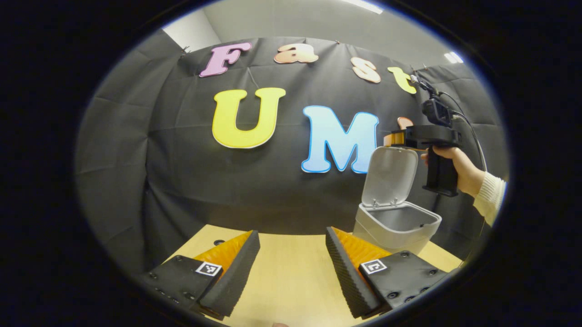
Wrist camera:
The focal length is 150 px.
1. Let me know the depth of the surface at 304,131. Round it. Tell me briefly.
Estimated at 0.61 m.
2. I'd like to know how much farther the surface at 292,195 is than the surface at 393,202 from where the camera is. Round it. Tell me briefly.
By about 0.25 m.
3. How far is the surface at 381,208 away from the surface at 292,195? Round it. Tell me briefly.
Around 0.38 m, point to point.
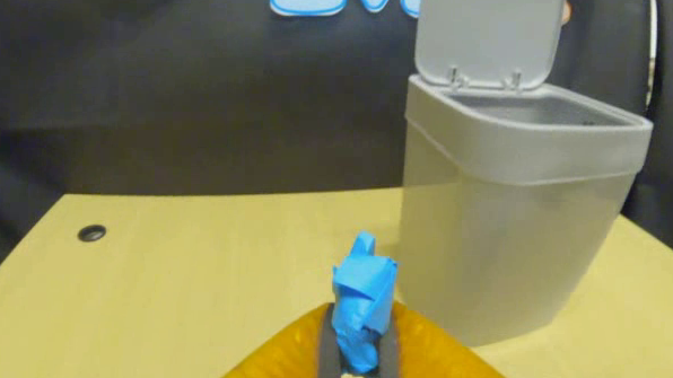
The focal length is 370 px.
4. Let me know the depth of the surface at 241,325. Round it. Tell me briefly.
Estimated at 0.38 m.
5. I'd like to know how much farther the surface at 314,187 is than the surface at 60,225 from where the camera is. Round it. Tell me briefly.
By about 0.23 m.
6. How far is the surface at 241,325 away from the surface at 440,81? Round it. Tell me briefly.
Around 0.40 m, point to point.
